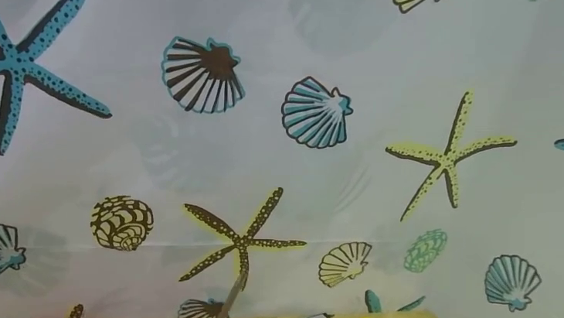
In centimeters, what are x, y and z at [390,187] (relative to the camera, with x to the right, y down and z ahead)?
(15.9, 4.9, 63.4)

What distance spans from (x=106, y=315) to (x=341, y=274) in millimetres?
396

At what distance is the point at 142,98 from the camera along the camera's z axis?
456 mm

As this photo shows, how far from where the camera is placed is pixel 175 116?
1.581ft

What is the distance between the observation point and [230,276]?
62.8 cm

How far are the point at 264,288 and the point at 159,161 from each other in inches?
12.05

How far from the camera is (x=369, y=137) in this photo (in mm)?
583

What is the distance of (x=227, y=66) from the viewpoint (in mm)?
477

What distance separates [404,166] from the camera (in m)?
0.625

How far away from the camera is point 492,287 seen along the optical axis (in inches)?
26.41

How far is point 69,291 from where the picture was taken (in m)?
0.554

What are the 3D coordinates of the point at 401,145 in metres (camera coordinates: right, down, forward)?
(0.165, -0.019, 0.606)

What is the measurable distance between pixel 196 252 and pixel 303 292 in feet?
0.713

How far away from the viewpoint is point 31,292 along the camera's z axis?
0.537 m

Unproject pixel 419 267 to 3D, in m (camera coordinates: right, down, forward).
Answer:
(0.240, 0.213, 0.738)
